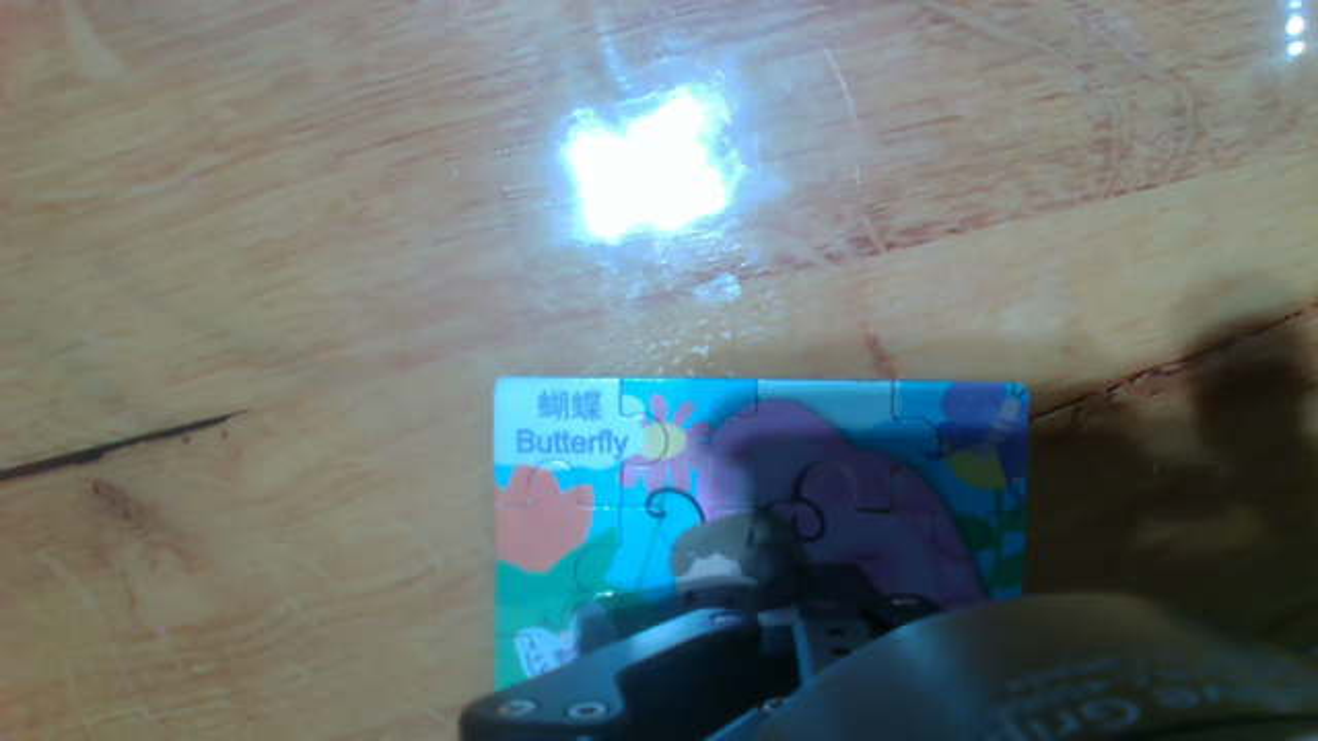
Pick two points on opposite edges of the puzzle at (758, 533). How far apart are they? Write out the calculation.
Actual span ≈ 12.1 cm
Opposite edges: (497, 533), (1022, 533)
Span in pixels = 1022 - 497 = 525 px
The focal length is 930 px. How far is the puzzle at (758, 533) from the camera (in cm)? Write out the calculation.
Distance from the camera = focal length · actual span / span in pixels = 930 · 12.1 / 525 = 21.4 cm
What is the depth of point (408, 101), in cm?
21.2
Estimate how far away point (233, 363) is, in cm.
21.8
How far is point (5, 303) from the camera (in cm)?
22.0
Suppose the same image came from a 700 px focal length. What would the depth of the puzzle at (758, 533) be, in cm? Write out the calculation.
Distance from the camera = focal length · actual span / span in pixels = 700 · 12.1 / 525 = 16.1 cm
